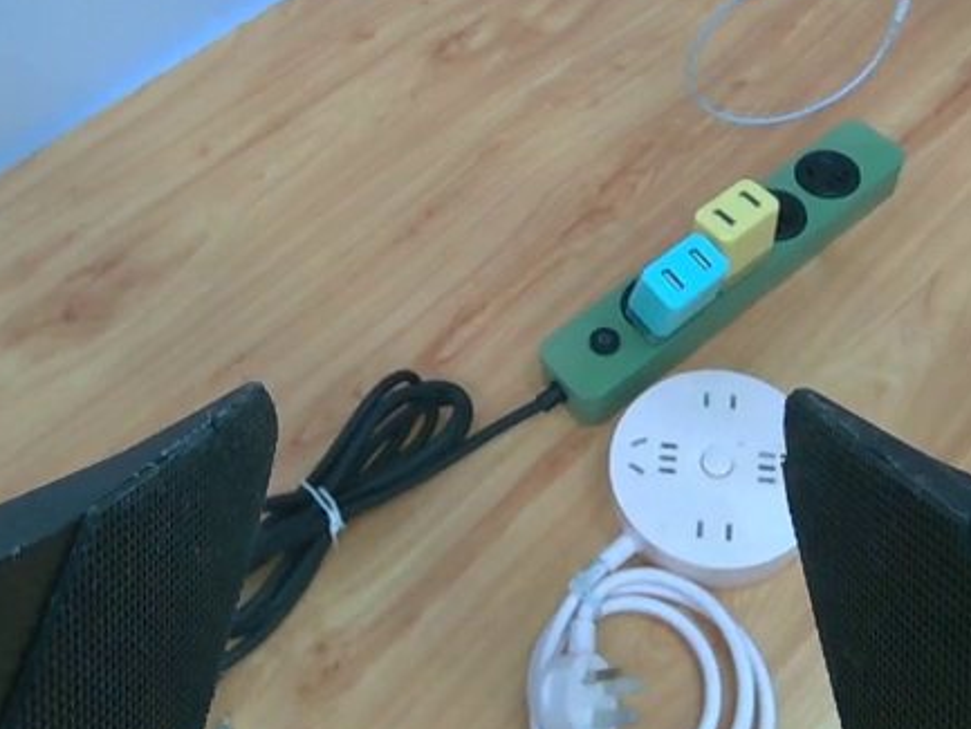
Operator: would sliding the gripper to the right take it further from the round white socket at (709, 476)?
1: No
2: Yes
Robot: 1
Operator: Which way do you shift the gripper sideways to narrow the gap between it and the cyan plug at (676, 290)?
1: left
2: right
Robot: 2
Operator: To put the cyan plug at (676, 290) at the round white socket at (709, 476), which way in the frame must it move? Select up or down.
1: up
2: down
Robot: 2
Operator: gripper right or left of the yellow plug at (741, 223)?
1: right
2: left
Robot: 2
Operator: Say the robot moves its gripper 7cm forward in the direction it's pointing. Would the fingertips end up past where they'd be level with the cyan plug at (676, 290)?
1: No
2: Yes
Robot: 1
